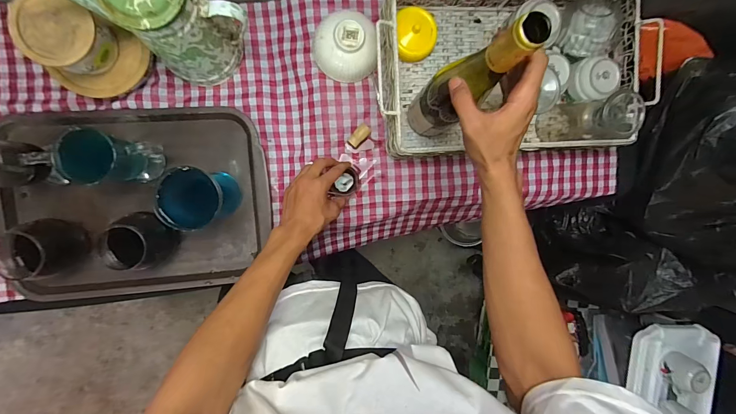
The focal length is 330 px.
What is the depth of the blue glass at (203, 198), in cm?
51.9
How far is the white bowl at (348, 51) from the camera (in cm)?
52.3
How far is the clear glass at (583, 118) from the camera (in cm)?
53.1
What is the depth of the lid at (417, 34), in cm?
53.9
